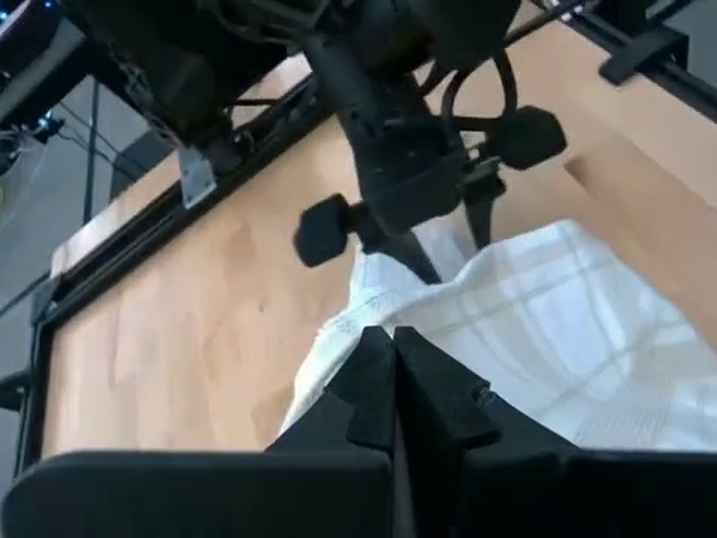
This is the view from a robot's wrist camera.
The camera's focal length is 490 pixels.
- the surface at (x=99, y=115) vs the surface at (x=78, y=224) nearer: the surface at (x=78, y=224)
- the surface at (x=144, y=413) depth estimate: 50.2cm
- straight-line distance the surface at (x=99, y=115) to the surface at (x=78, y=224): 109.5cm
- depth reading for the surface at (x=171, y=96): 48.9cm
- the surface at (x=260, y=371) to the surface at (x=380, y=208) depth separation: 17.8cm
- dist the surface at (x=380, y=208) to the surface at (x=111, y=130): 364.3cm
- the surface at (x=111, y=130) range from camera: 333.5cm
